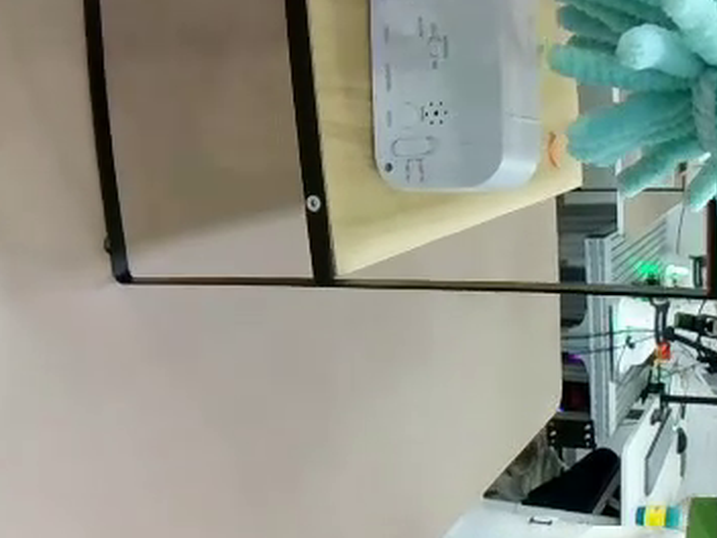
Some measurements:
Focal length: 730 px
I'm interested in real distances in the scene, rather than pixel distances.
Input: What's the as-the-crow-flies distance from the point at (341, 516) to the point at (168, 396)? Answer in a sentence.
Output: The vector from the point at (341, 516) to the point at (168, 396) has a length of 0.250 meters.
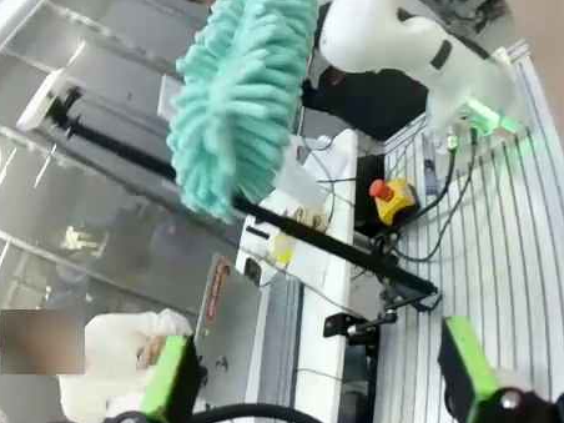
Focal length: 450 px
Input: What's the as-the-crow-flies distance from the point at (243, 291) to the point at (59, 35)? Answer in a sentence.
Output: The vector from the point at (243, 291) to the point at (59, 35) has a length of 2.833 meters.
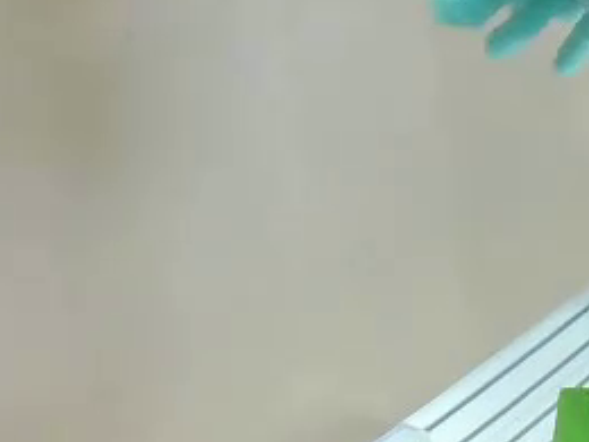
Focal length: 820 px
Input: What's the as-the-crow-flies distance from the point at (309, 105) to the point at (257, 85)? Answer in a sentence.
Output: The vector from the point at (309, 105) to the point at (257, 85) has a length of 0.030 meters.
